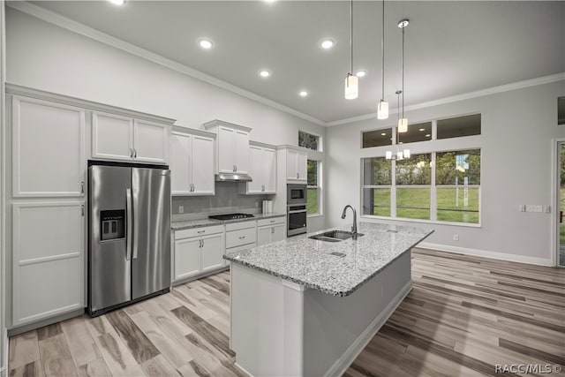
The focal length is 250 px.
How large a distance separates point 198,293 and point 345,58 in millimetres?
3846

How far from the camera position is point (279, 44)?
3.36 meters

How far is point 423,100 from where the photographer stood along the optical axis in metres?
5.37

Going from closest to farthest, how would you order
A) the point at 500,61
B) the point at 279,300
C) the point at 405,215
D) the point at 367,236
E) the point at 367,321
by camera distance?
the point at 279,300 < the point at 367,321 < the point at 367,236 < the point at 500,61 < the point at 405,215

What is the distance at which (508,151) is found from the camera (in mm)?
4625

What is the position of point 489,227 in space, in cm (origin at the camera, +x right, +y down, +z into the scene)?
(397, 74, 482)

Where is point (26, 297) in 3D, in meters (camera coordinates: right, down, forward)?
(-2.36, 1.00, 2.31)

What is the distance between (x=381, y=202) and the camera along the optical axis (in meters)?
6.33

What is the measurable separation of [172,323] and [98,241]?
1.15 meters

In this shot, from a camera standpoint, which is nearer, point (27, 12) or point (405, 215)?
point (27, 12)

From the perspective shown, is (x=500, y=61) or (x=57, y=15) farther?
(x=500, y=61)

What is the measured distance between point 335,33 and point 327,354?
338 centimetres

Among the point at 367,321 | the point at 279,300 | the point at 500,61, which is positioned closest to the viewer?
the point at 279,300

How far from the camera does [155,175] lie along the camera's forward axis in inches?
120

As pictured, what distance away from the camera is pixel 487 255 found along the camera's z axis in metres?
4.84

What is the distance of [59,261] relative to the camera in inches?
97.3

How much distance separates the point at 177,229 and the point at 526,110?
6.16 m

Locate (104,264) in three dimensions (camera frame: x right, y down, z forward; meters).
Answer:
(-1.89, 0.81, 2.67)

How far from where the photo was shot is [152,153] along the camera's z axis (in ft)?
10.3

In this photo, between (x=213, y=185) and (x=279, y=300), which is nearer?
(x=279, y=300)

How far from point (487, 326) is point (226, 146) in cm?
403

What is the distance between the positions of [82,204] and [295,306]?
8.08 ft

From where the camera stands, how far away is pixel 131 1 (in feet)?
8.55
